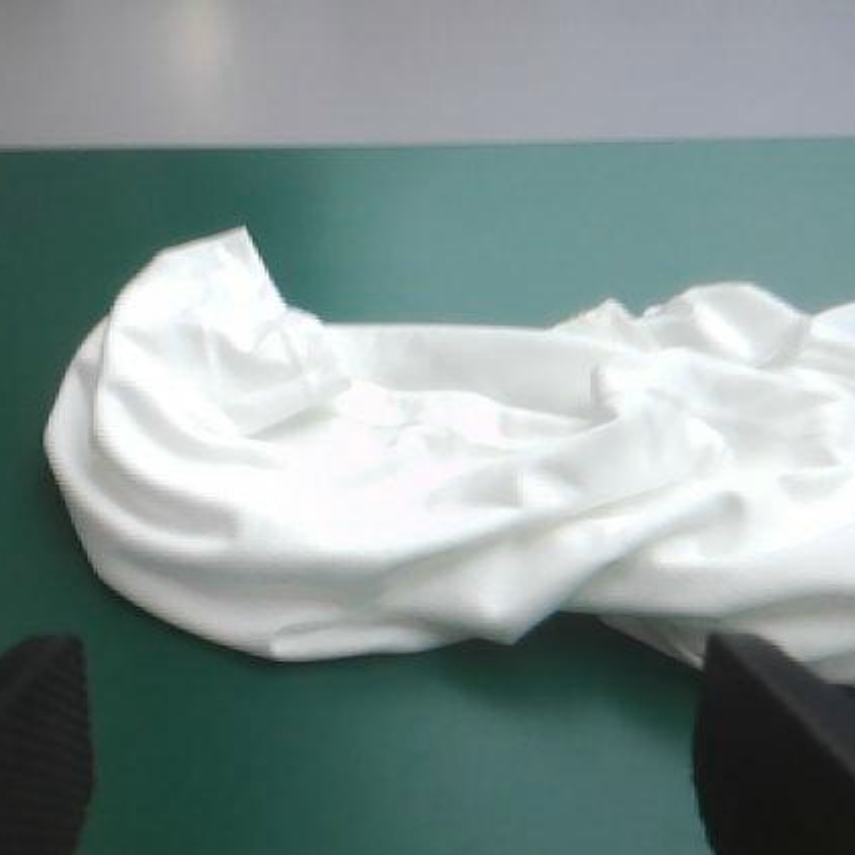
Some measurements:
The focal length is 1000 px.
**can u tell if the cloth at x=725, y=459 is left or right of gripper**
My answer: right.

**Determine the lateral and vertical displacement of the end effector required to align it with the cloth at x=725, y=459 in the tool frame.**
Move 11.3cm to the right and 5.4cm down.

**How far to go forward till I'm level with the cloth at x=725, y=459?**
Around 21.2cm to go.

